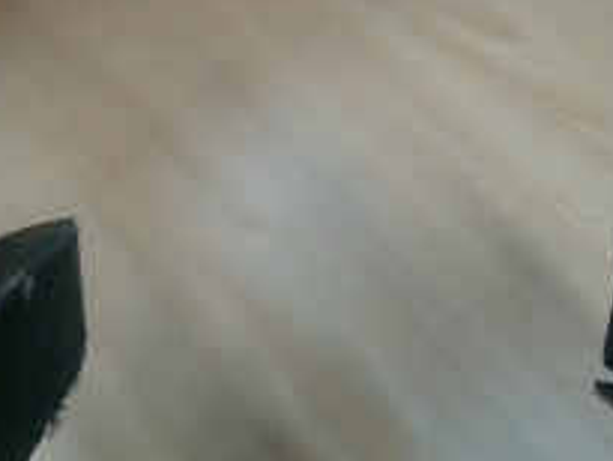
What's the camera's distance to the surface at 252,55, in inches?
6.8 inches.

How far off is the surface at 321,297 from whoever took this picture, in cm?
14.8 centimetres.

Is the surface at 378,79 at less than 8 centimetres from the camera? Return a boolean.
False

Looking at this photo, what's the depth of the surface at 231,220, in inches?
6.0 inches.

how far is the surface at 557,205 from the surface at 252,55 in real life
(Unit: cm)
8.8 centimetres.

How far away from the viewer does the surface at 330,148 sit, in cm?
16.4 centimetres.

